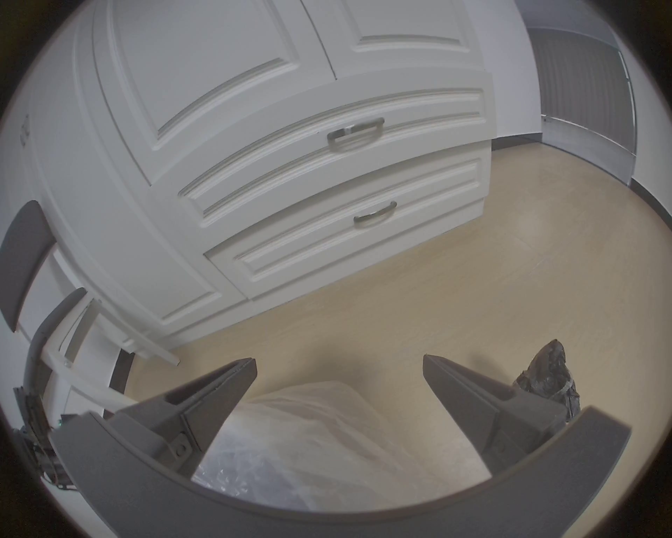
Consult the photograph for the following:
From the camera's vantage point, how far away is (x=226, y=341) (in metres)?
0.506

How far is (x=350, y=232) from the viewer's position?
0.429 metres

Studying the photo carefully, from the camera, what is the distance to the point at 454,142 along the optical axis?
313mm

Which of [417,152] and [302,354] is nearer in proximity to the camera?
[417,152]

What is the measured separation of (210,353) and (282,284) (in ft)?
1.158

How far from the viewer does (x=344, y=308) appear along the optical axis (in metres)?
0.458

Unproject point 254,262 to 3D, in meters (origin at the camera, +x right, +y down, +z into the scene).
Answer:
(-0.195, -0.017, 0.413)

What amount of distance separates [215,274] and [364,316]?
1.251 ft

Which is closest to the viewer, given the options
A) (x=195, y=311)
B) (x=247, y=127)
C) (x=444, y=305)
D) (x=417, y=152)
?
(x=247, y=127)

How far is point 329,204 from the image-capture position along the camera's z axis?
369 millimetres

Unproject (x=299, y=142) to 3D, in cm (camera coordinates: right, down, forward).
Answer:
(-6.2, -21.7, 26.8)

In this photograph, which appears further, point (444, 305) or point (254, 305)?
point (254, 305)

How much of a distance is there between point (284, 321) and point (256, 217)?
0.965 ft

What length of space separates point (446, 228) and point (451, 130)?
0.290 meters

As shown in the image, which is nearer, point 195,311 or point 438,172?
point 438,172

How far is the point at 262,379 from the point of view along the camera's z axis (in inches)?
15.05

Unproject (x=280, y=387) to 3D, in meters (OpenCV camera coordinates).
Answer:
(-0.125, 0.266, 0.356)

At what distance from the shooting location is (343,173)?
1.051 feet

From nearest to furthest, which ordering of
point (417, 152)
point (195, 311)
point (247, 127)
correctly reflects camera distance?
1. point (247, 127)
2. point (417, 152)
3. point (195, 311)

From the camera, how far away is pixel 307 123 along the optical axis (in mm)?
252

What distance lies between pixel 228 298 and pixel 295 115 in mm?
466

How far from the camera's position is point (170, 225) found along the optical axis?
0.973 ft

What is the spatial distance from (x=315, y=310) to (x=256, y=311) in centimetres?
19.9
